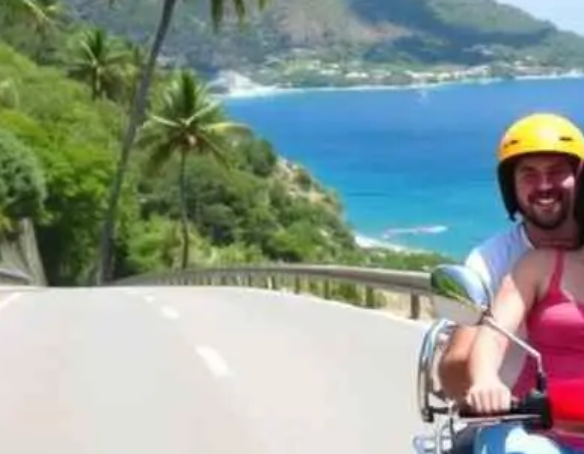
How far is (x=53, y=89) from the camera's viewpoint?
80010 mm

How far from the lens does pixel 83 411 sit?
11.5 meters

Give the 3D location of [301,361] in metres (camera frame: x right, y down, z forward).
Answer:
(0.09, 1.29, 14.59)

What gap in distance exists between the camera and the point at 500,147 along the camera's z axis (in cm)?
444

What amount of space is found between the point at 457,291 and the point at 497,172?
1128 mm

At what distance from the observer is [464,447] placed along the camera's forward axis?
402cm

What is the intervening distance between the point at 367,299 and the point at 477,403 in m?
21.6

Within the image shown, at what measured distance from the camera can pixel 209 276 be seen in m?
42.6

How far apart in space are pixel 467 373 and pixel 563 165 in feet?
2.32

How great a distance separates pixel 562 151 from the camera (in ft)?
14.1

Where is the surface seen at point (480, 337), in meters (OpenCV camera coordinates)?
(0.49, 0.29, 3.95)

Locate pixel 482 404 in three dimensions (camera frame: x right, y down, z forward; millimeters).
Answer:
(436, 409, 3461)

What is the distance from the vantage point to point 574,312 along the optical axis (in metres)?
3.97

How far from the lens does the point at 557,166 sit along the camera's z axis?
435cm

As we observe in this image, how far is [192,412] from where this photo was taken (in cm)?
1129

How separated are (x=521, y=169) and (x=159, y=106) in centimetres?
5959

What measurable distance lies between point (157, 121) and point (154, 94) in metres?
13.4
